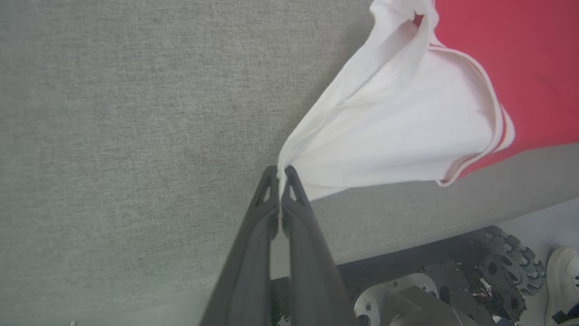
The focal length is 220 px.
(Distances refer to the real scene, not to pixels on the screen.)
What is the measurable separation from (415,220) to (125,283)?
8.37 inches

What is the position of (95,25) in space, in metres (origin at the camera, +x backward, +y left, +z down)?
(-0.126, 0.115, -0.079)

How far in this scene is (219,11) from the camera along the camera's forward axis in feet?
0.456

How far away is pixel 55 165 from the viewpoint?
12.4 centimetres

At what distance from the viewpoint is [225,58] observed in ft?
0.459

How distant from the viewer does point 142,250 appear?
0.135 m

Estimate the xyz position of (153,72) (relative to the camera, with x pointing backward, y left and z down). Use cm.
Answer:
(-13.2, 8.2, -5.1)

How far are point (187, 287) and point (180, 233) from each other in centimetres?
3.6

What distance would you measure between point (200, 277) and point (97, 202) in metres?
0.078

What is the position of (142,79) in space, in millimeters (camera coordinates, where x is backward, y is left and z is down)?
(-131, 88, -46)

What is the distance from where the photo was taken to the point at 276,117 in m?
0.147

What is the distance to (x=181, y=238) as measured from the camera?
0.139 metres

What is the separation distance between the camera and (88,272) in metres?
0.131

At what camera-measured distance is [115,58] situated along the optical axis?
128 millimetres

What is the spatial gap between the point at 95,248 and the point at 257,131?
0.123m

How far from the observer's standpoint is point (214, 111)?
140 mm

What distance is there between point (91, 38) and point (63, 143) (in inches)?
2.54
